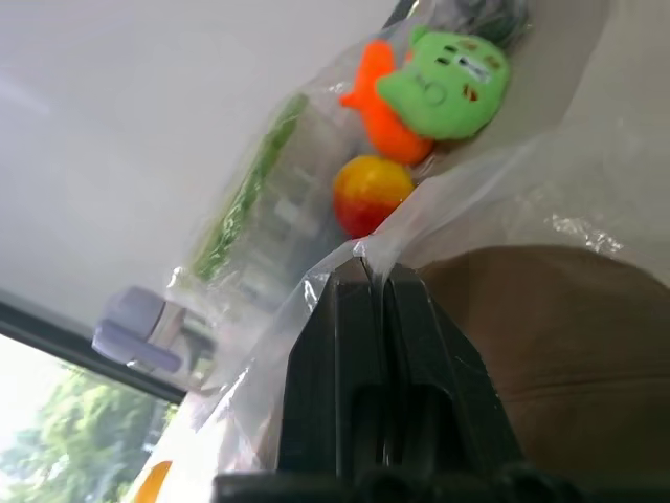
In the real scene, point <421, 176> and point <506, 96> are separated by 3.5 in, point to point.
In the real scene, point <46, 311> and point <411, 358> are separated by 38.2 in, point to point.
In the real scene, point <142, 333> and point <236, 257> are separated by 4.0 in, point to point.
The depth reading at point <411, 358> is 2.6 in.
